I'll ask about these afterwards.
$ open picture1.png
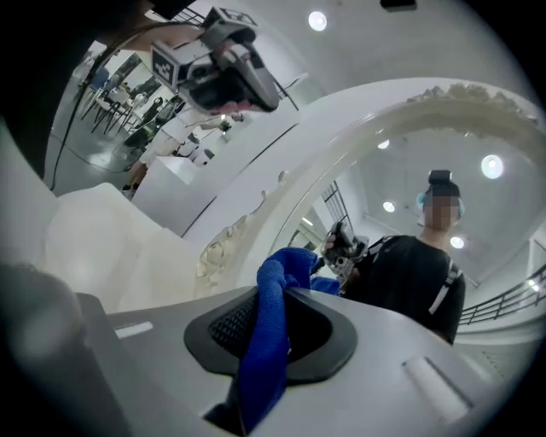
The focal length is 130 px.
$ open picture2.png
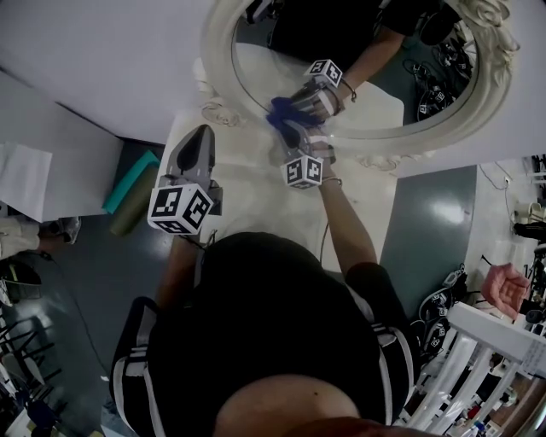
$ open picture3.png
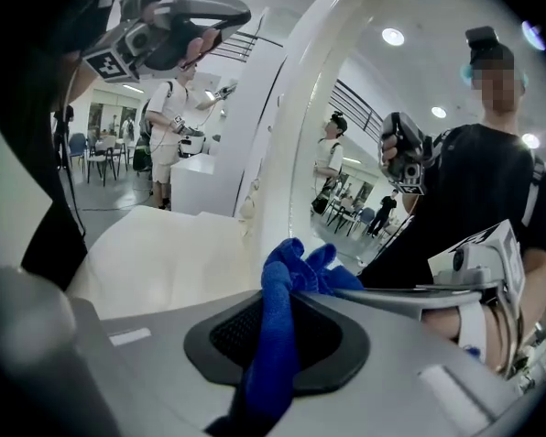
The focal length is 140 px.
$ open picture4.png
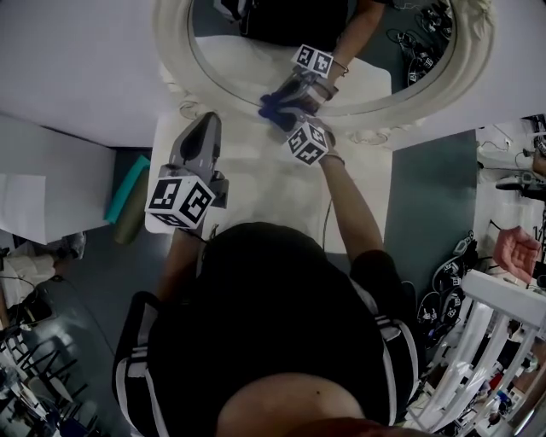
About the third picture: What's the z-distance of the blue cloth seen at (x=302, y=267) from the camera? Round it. Looking through the camera, the blue cloth seen at (x=302, y=267) is about 11 cm away.
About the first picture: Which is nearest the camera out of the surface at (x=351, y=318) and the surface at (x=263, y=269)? Of the surface at (x=351, y=318) and the surface at (x=263, y=269), the lower depth value goes to the surface at (x=351, y=318).
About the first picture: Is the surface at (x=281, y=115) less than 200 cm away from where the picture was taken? Yep
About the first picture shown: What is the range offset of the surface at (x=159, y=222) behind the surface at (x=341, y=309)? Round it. The distance from the camera to the surface at (x=159, y=222) minus the distance to the surface at (x=341, y=309) comes out to 95 cm.
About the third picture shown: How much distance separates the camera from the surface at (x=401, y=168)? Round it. Relative to the camera, the surface at (x=401, y=168) sits at a depth of 18 cm.
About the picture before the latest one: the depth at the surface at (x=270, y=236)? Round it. Relative to the camera, the surface at (x=270, y=236) sits at a depth of 16 cm.
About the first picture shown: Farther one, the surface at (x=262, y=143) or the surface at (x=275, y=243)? Ranking the surface at (x=262, y=143) and the surface at (x=275, y=243) by depth, the farther comes out as the surface at (x=262, y=143).
